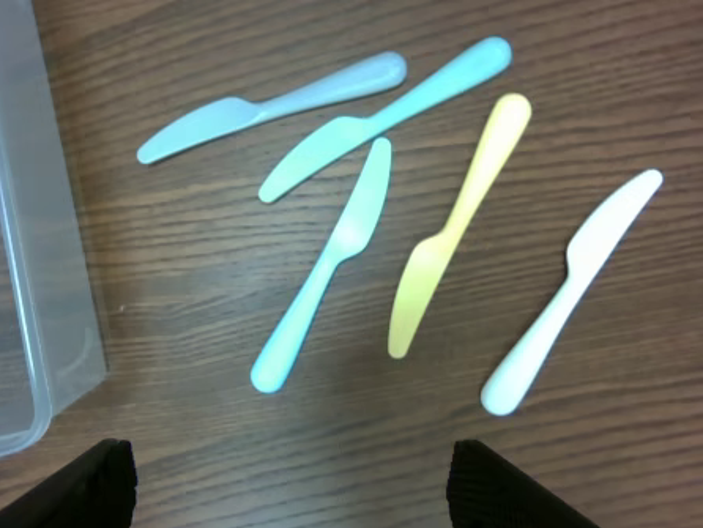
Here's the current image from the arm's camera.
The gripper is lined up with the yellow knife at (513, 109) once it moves 13.6 centimeters to the right and 3.8 centimeters up.
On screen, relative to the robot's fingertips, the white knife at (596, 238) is higher.
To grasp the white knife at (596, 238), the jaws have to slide right.
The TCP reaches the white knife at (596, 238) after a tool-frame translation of 18.6 centimeters to the right, 3.2 centimeters down and 21.6 centimeters forward.
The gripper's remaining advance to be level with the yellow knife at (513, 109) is 24.9 centimeters.
